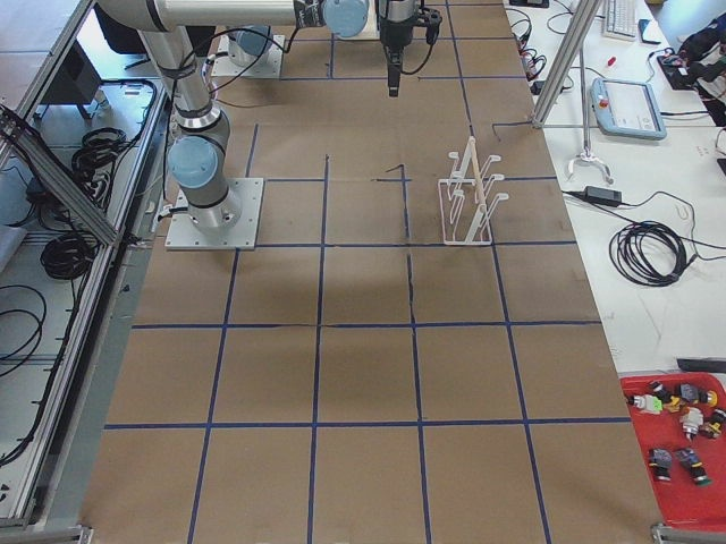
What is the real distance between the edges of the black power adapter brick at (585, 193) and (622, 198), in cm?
11.5
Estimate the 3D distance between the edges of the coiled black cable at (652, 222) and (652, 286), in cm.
21.7
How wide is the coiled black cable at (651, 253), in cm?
23.3
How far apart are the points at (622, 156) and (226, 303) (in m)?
1.38
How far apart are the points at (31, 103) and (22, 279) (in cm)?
81.9
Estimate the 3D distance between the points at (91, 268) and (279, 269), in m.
1.26
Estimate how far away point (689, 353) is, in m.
1.09
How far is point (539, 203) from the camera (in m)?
1.25
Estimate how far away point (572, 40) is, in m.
1.14
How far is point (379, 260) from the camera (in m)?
1.16
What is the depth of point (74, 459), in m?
1.65
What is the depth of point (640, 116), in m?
1.50
